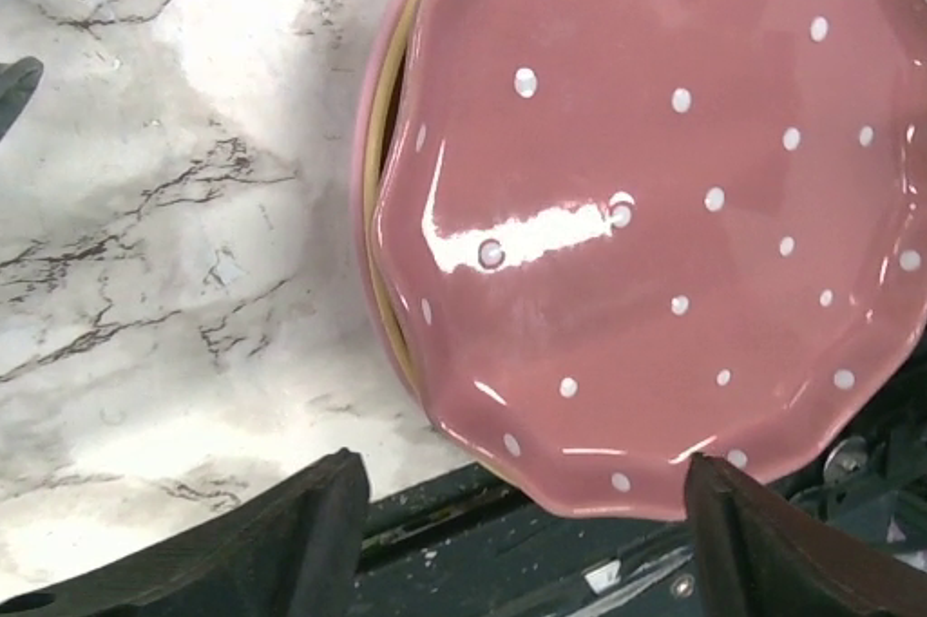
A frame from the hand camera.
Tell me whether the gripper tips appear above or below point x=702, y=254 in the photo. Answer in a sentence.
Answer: The gripper tips appear below point x=702, y=254 in the photo.
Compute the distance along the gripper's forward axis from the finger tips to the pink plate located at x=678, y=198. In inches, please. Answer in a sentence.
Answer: For the fingertips to be even with the pink plate located at x=678, y=198, the arm must advance 3.6 in.
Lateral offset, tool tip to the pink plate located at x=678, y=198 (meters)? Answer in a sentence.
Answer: The left/right gap between the gripper fingers and the pink plate located at x=678, y=198 measures 0.042 m to the right.
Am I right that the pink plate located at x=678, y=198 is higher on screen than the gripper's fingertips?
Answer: Yes.
